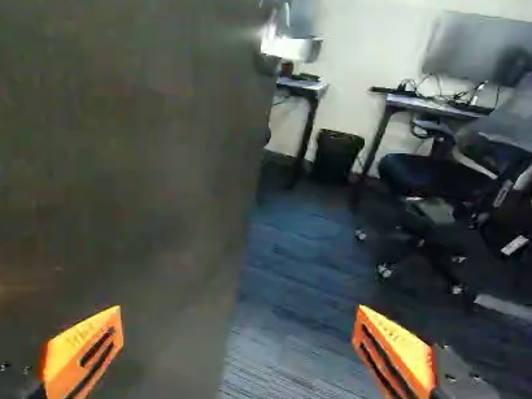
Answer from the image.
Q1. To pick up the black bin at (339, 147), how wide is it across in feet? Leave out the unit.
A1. 1.0

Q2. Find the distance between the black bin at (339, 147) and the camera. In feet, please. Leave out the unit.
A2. 8.2

